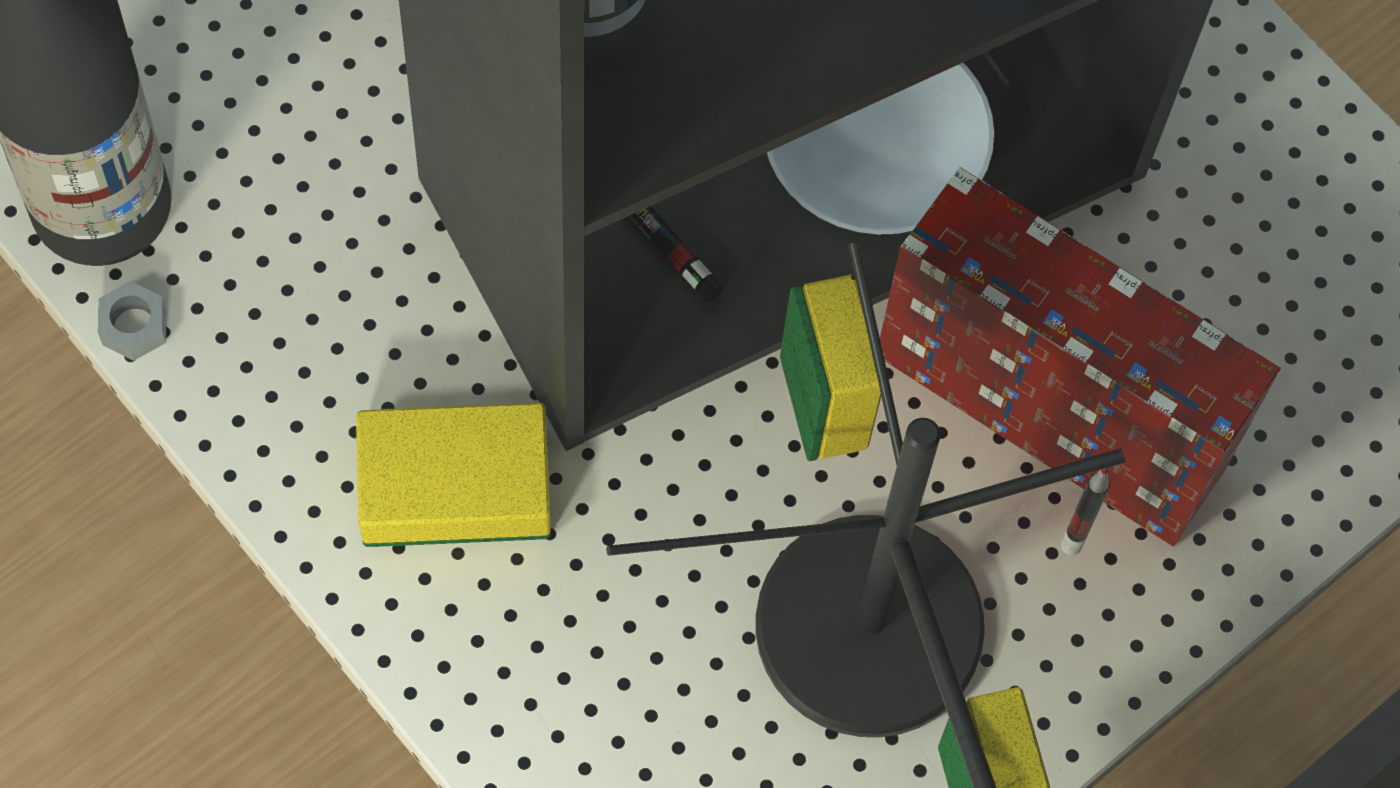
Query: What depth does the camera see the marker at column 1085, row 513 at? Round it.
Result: 1.7 metres
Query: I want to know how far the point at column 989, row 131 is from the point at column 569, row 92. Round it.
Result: 0.5 metres
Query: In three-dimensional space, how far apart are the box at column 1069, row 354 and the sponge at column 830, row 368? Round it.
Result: 0.2 metres
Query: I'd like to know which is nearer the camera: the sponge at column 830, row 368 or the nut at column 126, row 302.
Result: the sponge
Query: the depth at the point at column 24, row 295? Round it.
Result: 2.6 metres
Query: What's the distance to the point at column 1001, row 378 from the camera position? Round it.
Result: 1.8 metres
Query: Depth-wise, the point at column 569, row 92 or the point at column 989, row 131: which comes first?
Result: the point at column 569, row 92
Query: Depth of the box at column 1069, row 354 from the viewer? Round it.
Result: 1.8 metres
